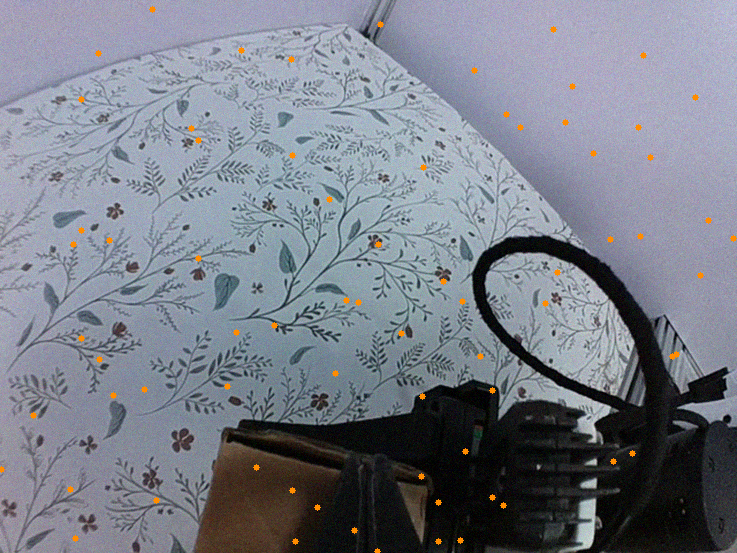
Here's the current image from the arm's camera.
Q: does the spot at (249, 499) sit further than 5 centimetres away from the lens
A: yes
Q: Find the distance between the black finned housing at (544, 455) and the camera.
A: ~7.2 centimetres
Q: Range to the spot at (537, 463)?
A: ~7.1 centimetres
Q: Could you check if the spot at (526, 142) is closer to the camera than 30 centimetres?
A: no
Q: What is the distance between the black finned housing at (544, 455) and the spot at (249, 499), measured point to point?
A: ~6.9 centimetres
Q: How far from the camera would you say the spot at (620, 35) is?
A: ~39.1 centimetres
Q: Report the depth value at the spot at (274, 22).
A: ~51.7 centimetres
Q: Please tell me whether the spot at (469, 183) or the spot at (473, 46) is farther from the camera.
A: the spot at (473, 46)
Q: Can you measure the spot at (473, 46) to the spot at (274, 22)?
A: ~32.1 centimetres
